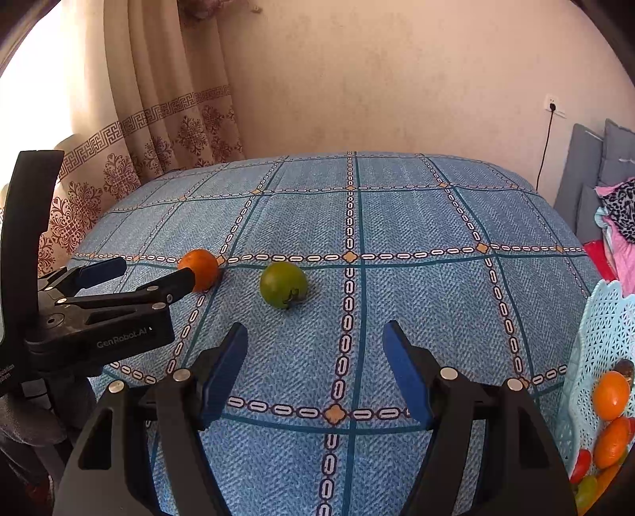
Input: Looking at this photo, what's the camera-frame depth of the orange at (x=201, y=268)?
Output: About 19.3 cm.
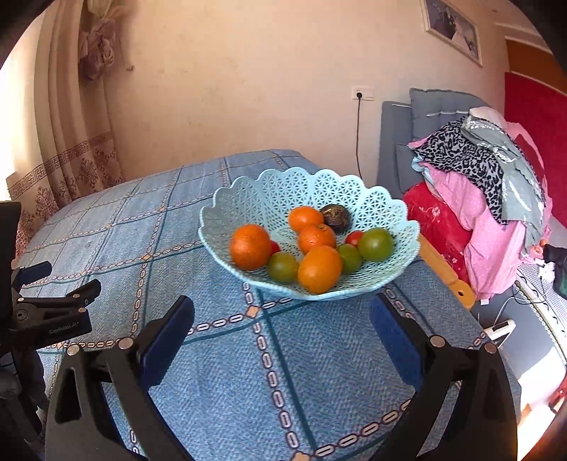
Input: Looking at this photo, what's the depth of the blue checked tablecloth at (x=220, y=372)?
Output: About 13.9 cm.
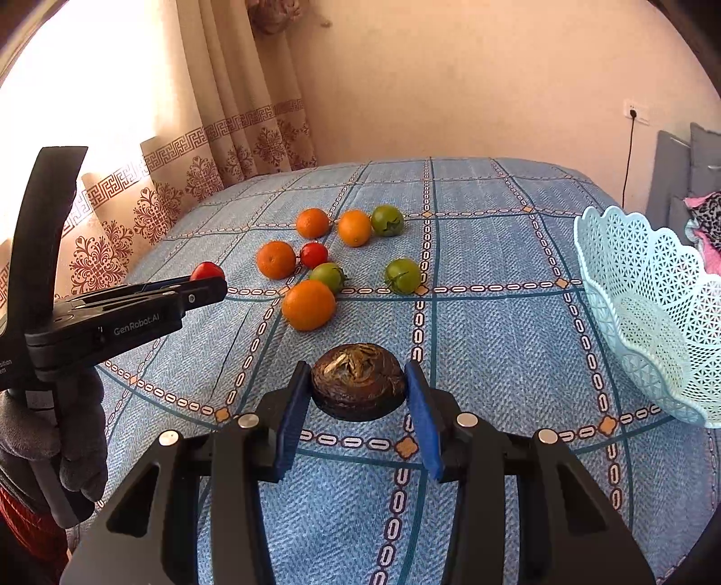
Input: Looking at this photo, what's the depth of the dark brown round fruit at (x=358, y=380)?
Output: About 10.4 cm.
